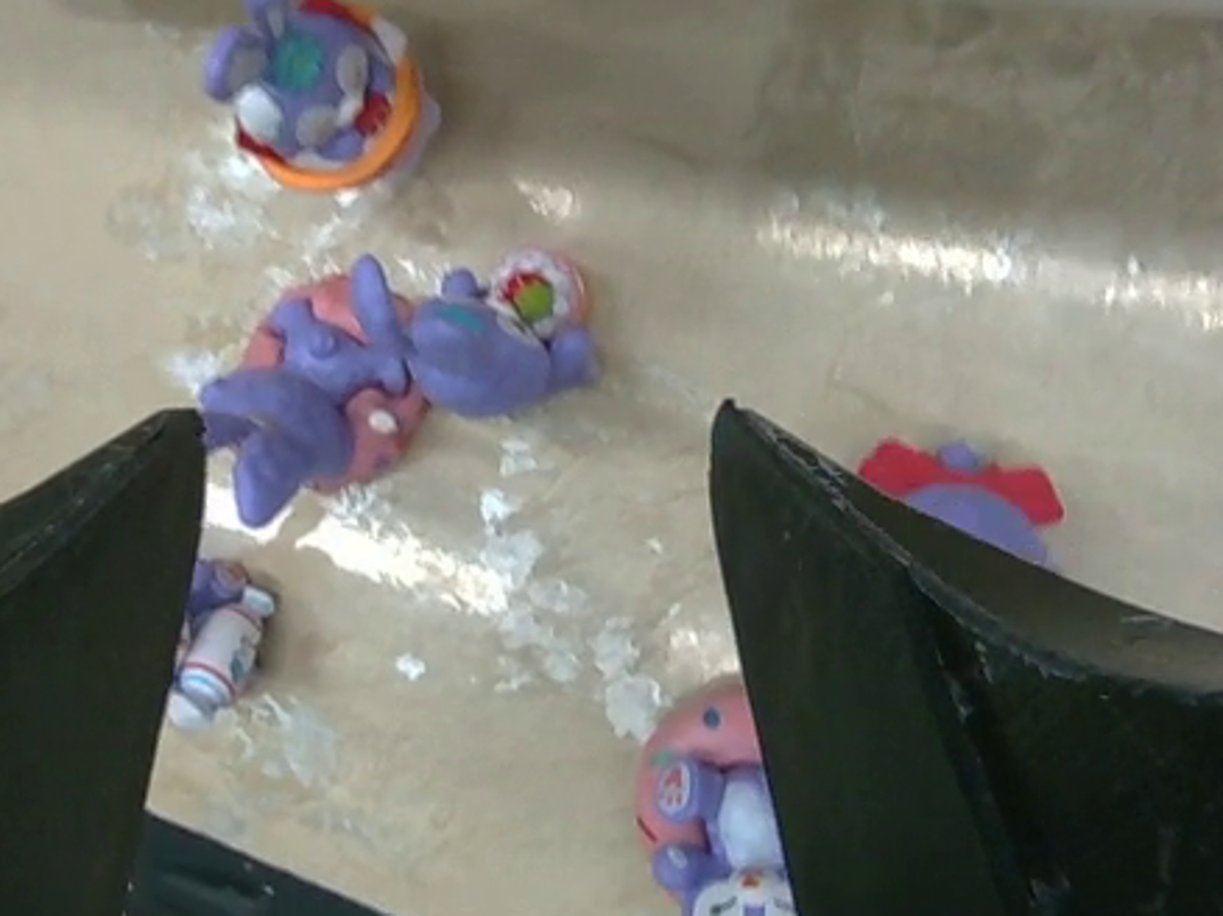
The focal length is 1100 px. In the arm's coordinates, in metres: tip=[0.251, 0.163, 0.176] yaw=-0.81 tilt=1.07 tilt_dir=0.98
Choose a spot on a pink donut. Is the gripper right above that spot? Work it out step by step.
Pink donut: at (710, 727)
Where the gripper would land: (683, 450)
Error right in the image ≈ 0.009 m
Error up in the image ≈ -0.069 m
Image right, in the arm's axes = (cos(yaw), sin(yaw)) = (cos(-0.81), sin(-0.81)) = (0.689, -0.724)
Image up, in the arm's axes = (-sin(yaw), cos(yaw)) = (0.724, 0.689)
Move = error right · image right + error up · image up = 0.009 · (0.689, -0.724) + (-0.069) · (0.724, 0.689) = (-0.044, -0.054) m
Goal = tip + move = (0.251, 0.163) + (-0.044, -0.054) = (0.207, 0.109) m
Distance to move = √((-0.044)² + (-0.054)²) = 0.070 m
Lined up (within 0.02 m)? 0.070 ≥ 0.02, so no
